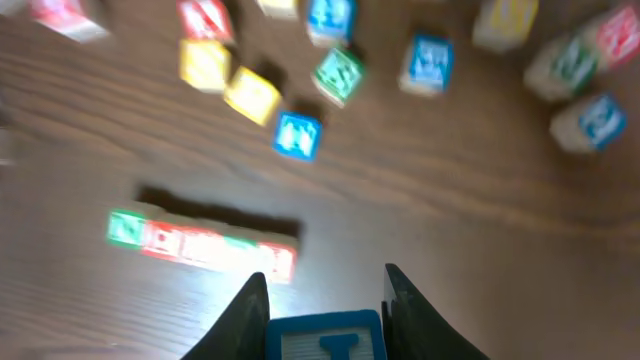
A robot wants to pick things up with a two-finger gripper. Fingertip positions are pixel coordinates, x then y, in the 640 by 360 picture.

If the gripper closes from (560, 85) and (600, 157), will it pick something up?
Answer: No

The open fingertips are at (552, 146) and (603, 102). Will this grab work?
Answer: Yes

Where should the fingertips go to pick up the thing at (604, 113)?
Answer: [[552, 166], [603, 82]]

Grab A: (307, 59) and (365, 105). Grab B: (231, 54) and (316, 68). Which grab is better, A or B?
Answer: A

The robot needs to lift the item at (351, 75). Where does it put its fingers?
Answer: [[312, 60], [363, 99]]

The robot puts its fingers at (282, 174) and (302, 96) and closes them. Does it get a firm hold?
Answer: Yes

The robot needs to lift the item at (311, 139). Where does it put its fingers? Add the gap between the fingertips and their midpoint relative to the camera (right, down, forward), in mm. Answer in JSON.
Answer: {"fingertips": [[282, 165], [315, 109]], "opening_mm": 55, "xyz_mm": [-15, -34, 272]}

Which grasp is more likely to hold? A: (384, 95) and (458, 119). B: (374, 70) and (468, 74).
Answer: B

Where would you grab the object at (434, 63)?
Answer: [[390, 62], [453, 77]]

